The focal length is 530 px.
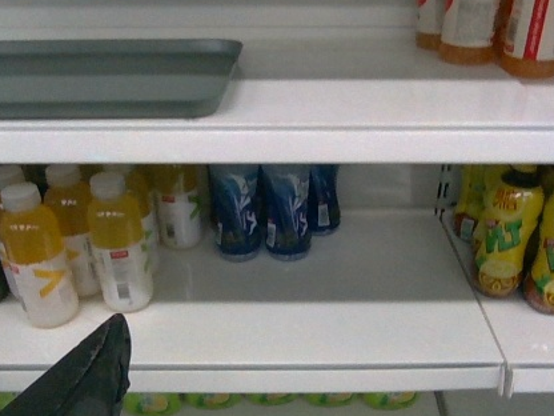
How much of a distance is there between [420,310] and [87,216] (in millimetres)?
440

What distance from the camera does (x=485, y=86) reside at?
1.863ft

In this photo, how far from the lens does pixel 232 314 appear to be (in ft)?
2.286

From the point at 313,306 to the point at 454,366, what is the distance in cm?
19.2

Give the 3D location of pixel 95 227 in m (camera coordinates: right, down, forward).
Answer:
(-0.217, 0.023, 0.646)

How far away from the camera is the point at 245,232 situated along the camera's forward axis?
775mm

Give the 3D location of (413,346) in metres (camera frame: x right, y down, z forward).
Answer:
(0.166, 0.167, 0.639)

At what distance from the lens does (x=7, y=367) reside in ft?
2.071

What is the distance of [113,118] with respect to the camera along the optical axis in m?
0.486

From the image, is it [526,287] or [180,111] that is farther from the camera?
[526,287]

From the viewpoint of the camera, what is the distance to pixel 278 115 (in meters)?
0.488

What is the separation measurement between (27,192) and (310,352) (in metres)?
0.376

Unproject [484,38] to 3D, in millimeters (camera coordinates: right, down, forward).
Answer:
(244, -201, 615)

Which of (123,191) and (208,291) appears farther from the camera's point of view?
(208,291)

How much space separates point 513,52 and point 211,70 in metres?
0.347

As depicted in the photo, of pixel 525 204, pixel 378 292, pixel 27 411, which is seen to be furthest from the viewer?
pixel 378 292

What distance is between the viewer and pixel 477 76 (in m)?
0.598

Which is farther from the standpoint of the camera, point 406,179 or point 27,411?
point 406,179

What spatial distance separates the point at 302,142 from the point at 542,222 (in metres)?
0.356

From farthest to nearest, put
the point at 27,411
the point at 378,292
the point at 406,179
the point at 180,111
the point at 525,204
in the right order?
the point at 406,179 → the point at 378,292 → the point at 525,204 → the point at 180,111 → the point at 27,411

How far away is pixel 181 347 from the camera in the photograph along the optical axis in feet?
2.126

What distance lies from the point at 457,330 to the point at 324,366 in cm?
18.0

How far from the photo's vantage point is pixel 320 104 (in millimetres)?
514
